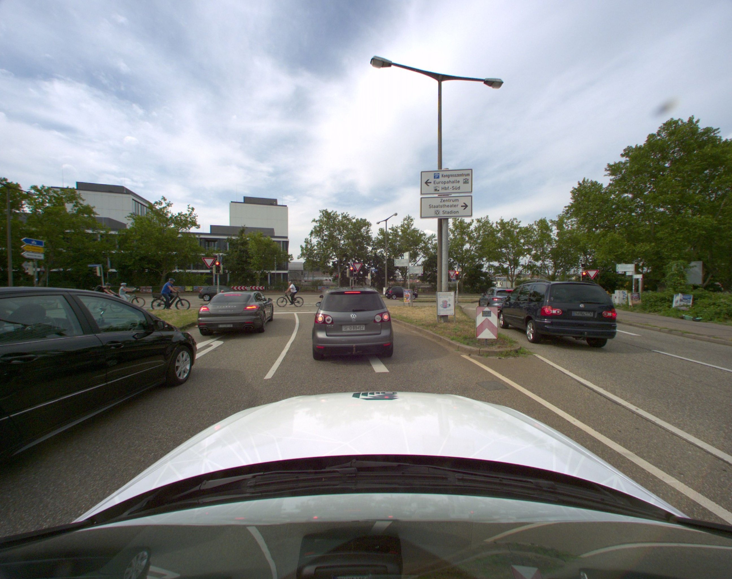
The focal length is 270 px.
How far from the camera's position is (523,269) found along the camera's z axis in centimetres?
5642

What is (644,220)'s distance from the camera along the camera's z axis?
3208 cm

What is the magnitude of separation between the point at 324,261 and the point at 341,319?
38.1 metres

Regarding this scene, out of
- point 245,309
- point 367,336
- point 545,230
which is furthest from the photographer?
point 545,230

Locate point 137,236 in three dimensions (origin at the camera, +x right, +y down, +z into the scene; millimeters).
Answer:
(-28603, -6175, 33495)

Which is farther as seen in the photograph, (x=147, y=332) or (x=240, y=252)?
(x=240, y=252)

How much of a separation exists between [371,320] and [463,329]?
13.1 feet

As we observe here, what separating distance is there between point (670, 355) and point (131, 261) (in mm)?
46654

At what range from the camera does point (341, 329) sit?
214 inches

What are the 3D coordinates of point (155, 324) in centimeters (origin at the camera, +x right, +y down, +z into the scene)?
(-304, 51, 386)

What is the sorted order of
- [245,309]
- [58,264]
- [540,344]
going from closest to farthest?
1. [540,344]
2. [245,309]
3. [58,264]

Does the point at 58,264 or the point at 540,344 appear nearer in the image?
the point at 540,344

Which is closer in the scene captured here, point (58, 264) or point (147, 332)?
point (147, 332)

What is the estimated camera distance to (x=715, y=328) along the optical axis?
10535 millimetres

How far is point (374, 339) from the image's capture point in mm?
5470

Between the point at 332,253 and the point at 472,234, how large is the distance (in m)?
25.5

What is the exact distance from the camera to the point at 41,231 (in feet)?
98.5

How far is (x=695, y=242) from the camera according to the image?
33.0 metres

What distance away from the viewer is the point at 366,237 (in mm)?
42261

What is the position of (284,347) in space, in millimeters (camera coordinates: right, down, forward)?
(-2239, 1519, 7094)

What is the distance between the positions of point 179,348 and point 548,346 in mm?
8164

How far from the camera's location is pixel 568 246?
186ft

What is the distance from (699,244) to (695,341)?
35678 mm
